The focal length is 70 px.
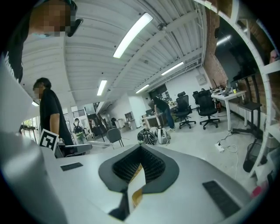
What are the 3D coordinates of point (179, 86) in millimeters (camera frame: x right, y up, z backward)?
(2635, 1757, -3981)

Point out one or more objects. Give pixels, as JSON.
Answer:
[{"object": "person", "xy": [48, 116]}]

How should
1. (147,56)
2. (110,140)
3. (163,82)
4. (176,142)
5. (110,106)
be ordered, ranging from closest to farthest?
(176,142) < (110,140) < (147,56) < (163,82) < (110,106)

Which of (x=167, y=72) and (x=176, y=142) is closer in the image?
(x=176, y=142)

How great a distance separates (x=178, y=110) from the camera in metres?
2.269

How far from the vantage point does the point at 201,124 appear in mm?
1661

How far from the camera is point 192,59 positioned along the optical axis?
2.435 meters

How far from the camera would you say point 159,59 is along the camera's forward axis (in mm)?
2315

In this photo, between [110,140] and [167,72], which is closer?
[110,140]

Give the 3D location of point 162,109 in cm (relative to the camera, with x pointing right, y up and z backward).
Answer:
(75.2, 7.0, -219.9)

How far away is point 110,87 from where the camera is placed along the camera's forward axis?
3.255 m

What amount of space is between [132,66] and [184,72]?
3.722 metres

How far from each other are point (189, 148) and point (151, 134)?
1002mm

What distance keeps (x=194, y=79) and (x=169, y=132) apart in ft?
12.821

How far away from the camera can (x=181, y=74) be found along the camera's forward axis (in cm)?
371.8

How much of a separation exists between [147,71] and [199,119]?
10.412 feet

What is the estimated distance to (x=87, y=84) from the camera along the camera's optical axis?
7.312 ft

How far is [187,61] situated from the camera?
263.2 centimetres
